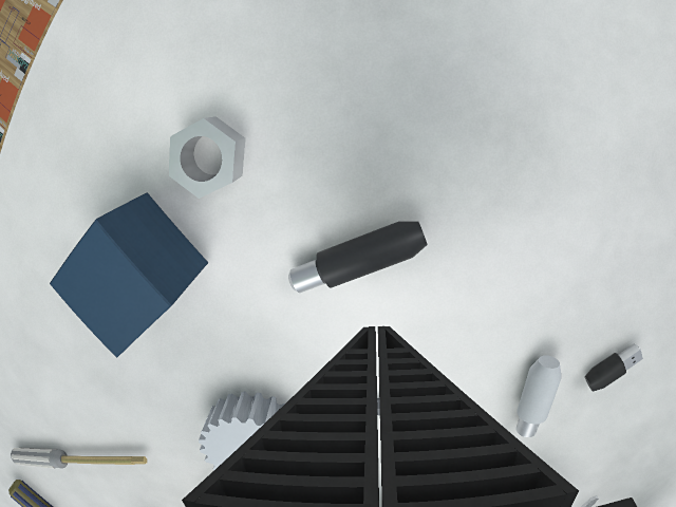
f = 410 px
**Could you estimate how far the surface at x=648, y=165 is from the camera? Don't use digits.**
Six inches.

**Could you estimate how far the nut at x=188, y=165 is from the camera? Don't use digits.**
Six inches.

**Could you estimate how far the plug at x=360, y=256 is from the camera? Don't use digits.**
Six inches.

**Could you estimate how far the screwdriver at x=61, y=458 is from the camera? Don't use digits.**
Nine inches.

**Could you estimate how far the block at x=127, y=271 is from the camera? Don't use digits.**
Five inches.

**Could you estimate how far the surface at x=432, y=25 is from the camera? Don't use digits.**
Five inches.

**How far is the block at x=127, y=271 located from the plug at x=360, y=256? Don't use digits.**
Three inches.

